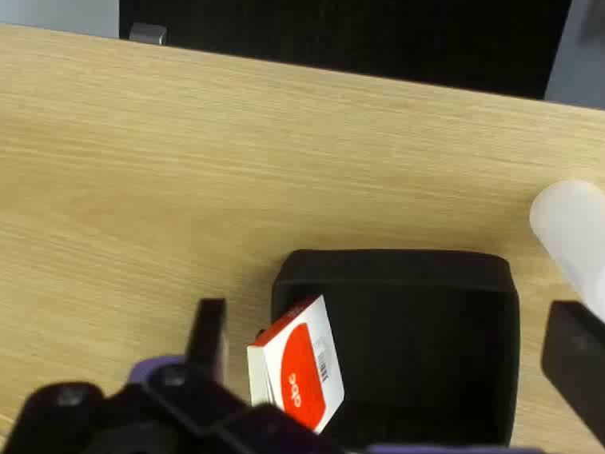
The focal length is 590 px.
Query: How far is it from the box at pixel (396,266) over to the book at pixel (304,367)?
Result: 0.102 metres.
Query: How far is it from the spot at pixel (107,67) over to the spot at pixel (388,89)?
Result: 0.217 metres.
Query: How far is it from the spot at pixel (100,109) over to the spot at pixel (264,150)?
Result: 0.138 metres.
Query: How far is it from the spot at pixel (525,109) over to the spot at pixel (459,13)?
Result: 0.757 metres.
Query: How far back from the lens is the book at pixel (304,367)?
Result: 0.429 metres.
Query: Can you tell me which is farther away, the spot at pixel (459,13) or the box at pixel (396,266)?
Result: The spot at pixel (459,13).
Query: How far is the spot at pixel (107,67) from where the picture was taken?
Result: 0.458 metres.
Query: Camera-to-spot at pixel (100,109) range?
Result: 0.468 metres.
